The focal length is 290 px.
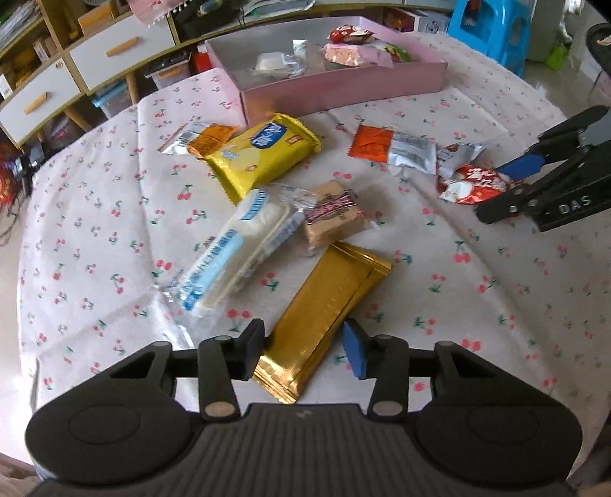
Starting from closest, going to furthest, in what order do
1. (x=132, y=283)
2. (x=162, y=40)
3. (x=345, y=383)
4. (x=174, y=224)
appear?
(x=345, y=383), (x=132, y=283), (x=174, y=224), (x=162, y=40)

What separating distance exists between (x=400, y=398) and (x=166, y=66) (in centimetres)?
115.6

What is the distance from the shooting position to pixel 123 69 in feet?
2.247

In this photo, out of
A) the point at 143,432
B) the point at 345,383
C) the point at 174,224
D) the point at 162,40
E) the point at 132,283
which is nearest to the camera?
the point at 143,432

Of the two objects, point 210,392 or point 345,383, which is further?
point 345,383

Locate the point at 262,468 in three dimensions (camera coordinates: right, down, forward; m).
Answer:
(-0.007, 0.038, 0.042)

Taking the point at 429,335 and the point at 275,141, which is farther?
the point at 275,141

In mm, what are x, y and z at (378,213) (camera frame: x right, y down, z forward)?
(54, -33, 197)

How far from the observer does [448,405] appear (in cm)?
5.6

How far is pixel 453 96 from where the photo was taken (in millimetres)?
278

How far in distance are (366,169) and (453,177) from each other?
7.4cm

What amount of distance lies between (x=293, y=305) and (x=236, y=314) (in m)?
0.038

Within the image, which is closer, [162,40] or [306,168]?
[306,168]

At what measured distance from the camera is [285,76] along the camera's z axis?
0.238 metres

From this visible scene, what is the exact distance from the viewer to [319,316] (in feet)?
0.506

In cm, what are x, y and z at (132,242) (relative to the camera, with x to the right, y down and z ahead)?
(-13.9, -1.4, 20.2)

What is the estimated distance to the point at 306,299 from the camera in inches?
6.33

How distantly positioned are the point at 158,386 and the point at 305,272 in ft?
0.412

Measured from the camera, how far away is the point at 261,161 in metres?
0.202

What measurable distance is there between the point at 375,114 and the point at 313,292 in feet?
0.664

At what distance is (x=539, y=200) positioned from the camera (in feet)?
0.385

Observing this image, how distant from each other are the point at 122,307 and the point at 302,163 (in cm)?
18.0

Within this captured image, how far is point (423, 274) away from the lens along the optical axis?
0.574ft
